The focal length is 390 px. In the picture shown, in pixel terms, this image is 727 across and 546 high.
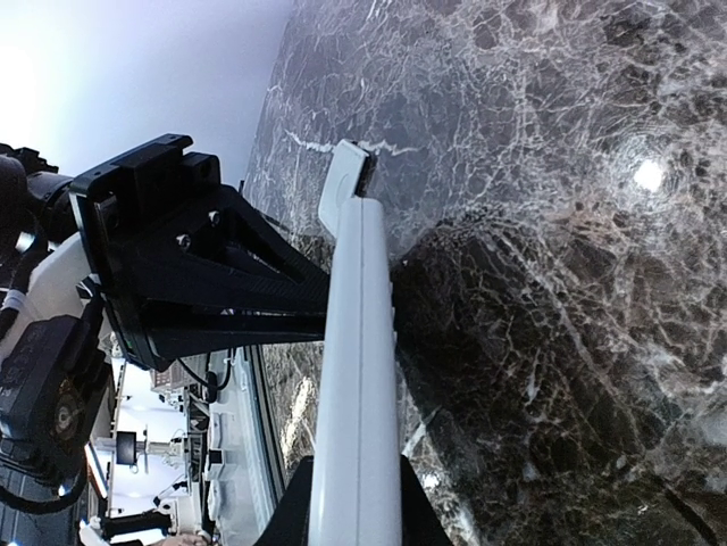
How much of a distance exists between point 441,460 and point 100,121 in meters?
0.744

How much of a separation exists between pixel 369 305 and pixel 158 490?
367.3 centimetres

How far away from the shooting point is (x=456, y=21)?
12.8 centimetres

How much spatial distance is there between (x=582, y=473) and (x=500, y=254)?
2.41 inches

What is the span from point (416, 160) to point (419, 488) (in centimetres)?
11.8

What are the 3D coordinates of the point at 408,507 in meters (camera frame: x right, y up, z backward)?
(0.011, -0.048, -0.070)

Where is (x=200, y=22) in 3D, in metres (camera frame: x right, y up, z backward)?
(-0.255, 0.421, -0.525)

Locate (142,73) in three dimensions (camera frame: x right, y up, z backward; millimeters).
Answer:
(-364, 347, -545)

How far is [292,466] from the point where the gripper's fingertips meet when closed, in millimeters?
181

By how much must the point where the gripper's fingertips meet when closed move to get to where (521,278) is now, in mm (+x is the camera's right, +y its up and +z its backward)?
(44, 51, -1)

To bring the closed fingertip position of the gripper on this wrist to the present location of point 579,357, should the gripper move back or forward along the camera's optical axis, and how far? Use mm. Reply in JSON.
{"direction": "back", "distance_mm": 18}

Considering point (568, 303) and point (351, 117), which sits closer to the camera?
point (568, 303)

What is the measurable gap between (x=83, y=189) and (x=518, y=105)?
147mm

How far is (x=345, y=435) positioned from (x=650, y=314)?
64mm

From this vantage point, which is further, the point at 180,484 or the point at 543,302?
the point at 180,484

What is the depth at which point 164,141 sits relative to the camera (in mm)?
151

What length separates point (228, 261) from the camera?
0.168m

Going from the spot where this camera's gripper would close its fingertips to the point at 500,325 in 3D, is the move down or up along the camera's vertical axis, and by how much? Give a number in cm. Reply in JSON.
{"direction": "up", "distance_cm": 3.8}

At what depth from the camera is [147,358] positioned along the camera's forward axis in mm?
157

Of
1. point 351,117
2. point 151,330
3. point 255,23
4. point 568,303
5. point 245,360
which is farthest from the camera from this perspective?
point 255,23

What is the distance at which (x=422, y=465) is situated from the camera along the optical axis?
0.398 ft

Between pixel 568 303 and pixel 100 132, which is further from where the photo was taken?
pixel 100 132

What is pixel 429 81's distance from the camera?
0.143 m

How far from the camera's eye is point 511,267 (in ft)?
0.322

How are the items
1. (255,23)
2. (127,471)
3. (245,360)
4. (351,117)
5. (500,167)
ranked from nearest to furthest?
(500,167), (351,117), (245,360), (255,23), (127,471)

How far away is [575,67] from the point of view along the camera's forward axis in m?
0.079

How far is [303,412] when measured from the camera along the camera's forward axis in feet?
0.776
